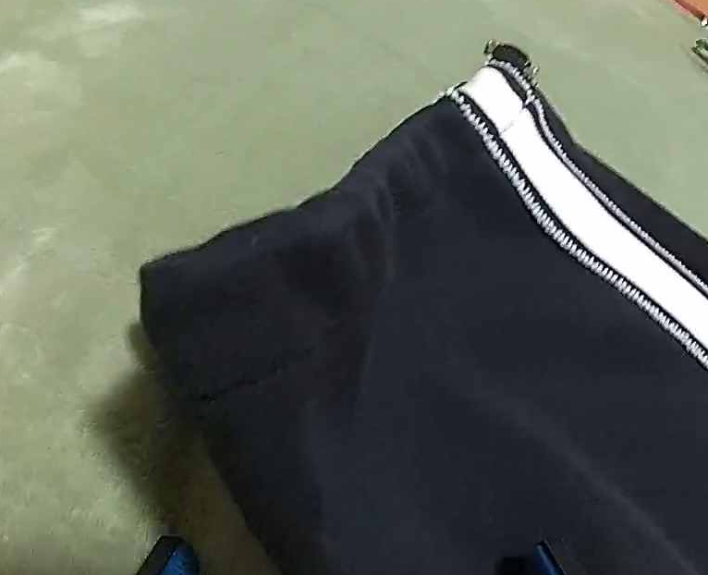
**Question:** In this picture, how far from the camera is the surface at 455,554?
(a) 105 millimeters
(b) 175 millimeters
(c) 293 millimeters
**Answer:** (a) 105 millimeters

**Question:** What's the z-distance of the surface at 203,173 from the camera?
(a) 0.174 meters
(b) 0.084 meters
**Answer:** (a) 0.174 meters

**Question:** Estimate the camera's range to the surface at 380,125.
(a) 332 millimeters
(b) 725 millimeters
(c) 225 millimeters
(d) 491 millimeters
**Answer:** (c) 225 millimeters

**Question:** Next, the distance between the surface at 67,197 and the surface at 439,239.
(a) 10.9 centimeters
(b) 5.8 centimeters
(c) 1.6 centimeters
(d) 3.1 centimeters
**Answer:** (a) 10.9 centimeters

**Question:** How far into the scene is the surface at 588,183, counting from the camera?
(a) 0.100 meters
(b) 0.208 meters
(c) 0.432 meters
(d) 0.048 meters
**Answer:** (b) 0.208 meters

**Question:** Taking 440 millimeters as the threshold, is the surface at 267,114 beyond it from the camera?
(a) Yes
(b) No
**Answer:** (b) No

